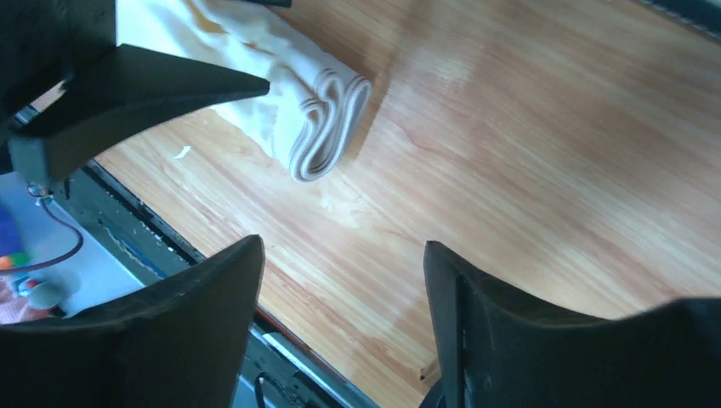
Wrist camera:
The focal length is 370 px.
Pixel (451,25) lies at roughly 18.2 cm from the camera.
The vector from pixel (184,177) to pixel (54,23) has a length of 24.0 cm.
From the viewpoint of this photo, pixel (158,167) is 37.6 cm away.
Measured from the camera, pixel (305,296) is 33.4 cm away.
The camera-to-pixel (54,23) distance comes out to 13.0 cm.
